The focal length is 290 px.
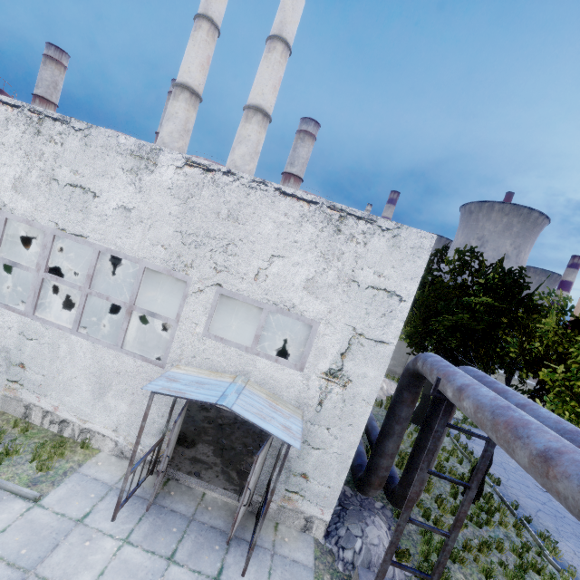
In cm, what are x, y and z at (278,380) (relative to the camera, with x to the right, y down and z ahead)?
(-28, 223, 718)

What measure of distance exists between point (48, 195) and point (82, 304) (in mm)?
2940

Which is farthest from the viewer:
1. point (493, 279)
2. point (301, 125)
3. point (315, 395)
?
point (301, 125)

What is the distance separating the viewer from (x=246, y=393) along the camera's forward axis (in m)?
6.49

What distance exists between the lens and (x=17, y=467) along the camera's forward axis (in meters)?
6.54

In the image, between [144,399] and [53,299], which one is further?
[53,299]

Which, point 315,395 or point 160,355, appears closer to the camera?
point 315,395

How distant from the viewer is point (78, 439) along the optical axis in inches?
305

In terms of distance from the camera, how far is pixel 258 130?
25.9 metres

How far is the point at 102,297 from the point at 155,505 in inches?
203

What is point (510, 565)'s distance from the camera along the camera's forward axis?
8.55m

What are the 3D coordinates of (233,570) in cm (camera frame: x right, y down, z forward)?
(-116, 574, 594)

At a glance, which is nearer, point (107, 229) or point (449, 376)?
point (449, 376)

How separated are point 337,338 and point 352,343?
368 millimetres

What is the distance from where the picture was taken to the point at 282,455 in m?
7.28

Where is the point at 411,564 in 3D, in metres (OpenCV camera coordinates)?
(3.15, 7.08, 7.49)

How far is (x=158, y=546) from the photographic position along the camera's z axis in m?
5.92

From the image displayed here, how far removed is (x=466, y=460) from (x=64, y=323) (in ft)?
68.1

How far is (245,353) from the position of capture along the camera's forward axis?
23.7 feet

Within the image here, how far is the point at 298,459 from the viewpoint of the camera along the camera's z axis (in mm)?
7246

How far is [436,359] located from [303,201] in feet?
15.4

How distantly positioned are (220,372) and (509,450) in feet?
18.8

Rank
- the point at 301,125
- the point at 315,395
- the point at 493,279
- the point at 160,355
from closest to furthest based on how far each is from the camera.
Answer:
1. the point at 315,395
2. the point at 493,279
3. the point at 160,355
4. the point at 301,125
